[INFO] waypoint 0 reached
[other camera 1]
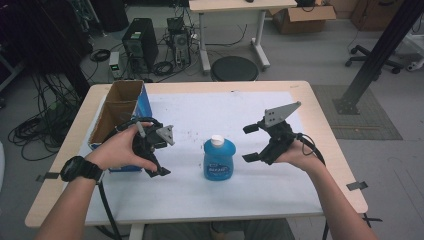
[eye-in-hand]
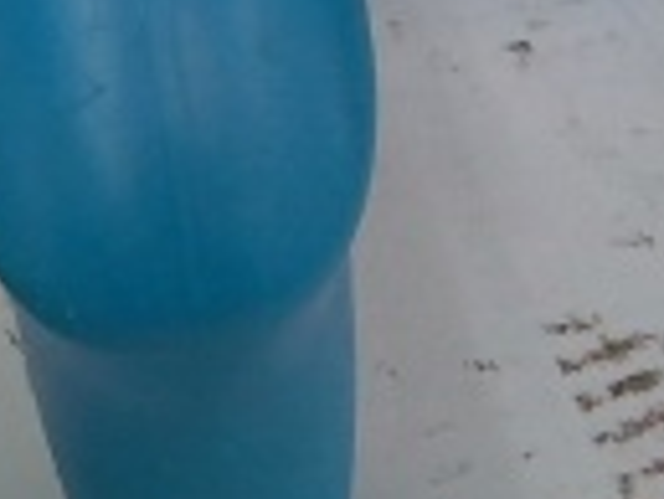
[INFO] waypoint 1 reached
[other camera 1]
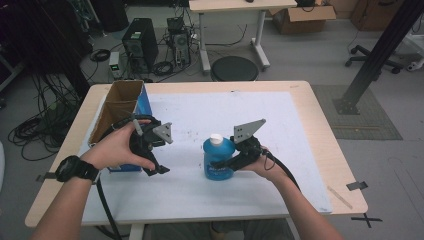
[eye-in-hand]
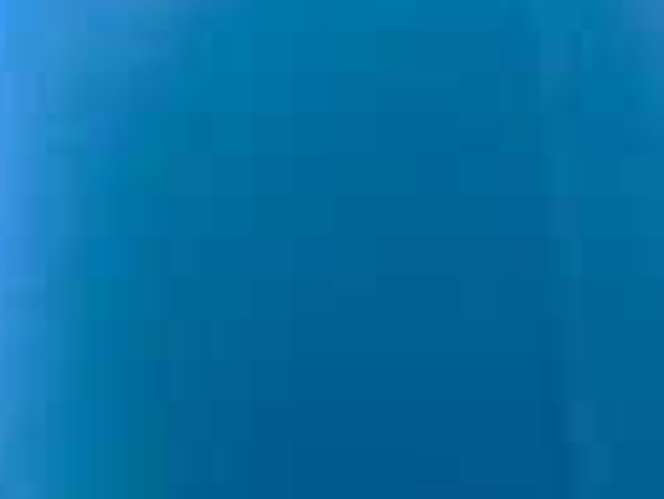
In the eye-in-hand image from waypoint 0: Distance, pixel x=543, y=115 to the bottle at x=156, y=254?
26.1 centimetres
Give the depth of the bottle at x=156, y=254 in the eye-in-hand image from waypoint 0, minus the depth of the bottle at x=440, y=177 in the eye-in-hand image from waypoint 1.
6.7 centimetres
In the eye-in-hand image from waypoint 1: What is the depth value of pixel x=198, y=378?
4.5 centimetres
